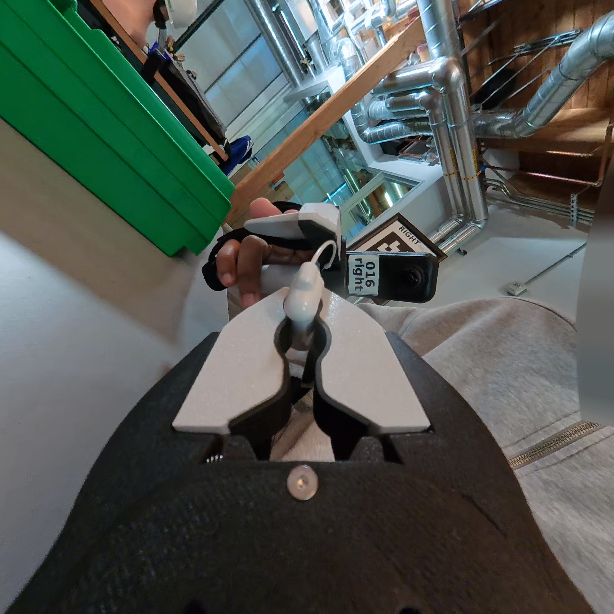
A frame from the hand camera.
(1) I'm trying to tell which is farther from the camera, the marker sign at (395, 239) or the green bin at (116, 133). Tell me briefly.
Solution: My answer is the marker sign.
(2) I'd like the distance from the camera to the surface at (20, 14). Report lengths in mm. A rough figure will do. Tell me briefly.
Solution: Roughly 195mm from the viewpoint.
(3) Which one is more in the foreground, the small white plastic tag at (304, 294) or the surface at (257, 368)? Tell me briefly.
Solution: I'd say the surface at (257, 368).
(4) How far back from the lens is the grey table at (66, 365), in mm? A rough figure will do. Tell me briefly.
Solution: Looks like 138mm.
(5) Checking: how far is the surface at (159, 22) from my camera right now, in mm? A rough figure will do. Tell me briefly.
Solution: Roughly 1199mm from the viewpoint.
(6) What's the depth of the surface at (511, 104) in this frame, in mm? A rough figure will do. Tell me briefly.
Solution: I'd estimate 2627mm.
